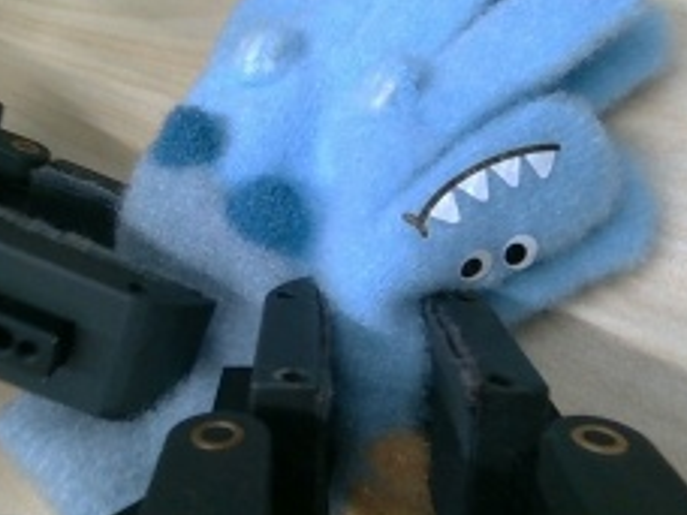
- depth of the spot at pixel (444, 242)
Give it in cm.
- approximately 9.1cm
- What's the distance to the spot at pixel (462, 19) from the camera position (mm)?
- approximately 97mm
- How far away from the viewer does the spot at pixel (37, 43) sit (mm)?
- approximately 188mm
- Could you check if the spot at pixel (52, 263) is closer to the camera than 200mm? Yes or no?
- yes
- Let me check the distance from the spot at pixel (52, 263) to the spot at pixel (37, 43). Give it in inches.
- approximately 5.0in
